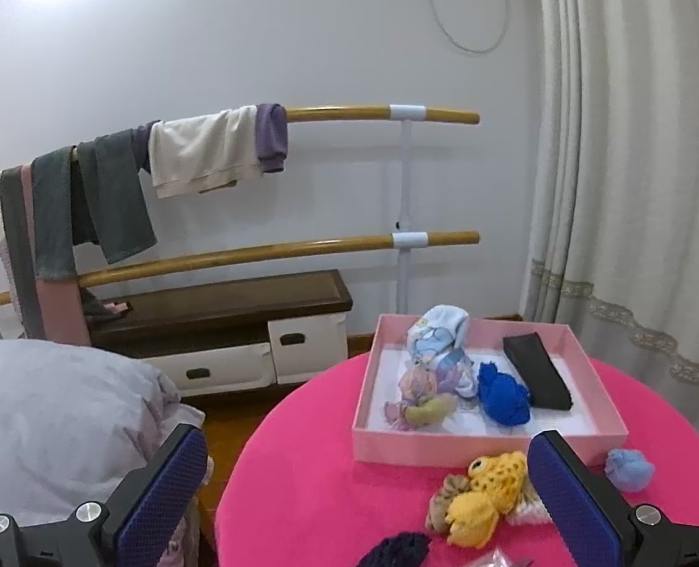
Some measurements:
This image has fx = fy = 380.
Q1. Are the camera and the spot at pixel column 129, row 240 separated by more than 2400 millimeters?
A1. No

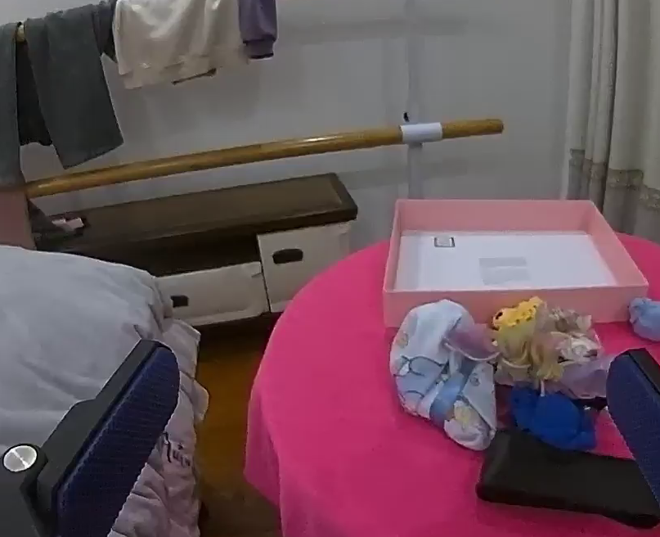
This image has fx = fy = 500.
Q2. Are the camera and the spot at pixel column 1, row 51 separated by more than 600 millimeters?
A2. Yes

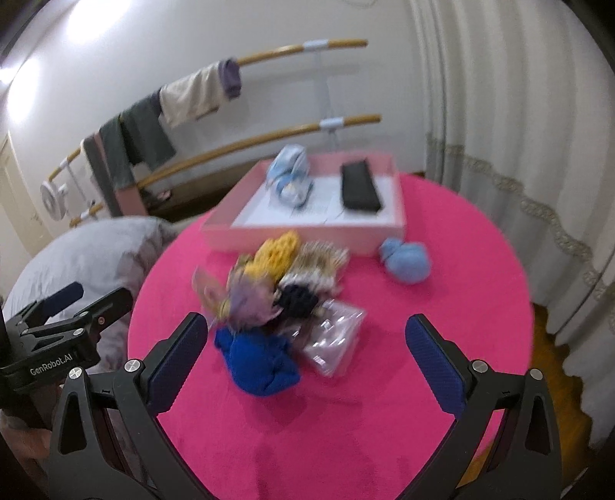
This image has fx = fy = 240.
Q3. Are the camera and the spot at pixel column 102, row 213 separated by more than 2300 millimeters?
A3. No

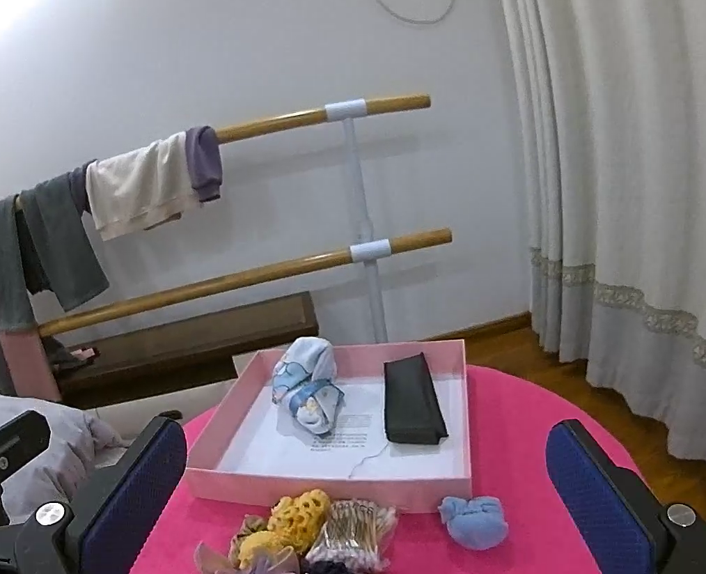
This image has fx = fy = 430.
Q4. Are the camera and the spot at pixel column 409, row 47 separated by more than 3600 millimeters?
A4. No

